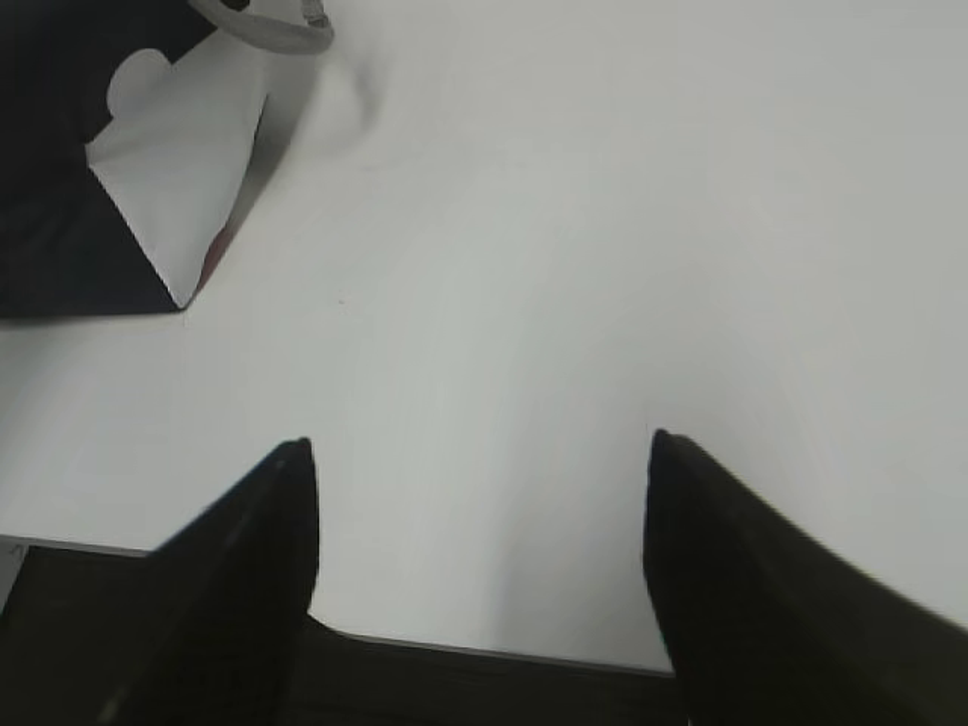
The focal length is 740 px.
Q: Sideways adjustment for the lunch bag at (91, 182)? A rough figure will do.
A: left 7 inches
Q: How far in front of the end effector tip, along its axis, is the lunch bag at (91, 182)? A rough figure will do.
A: 10 inches
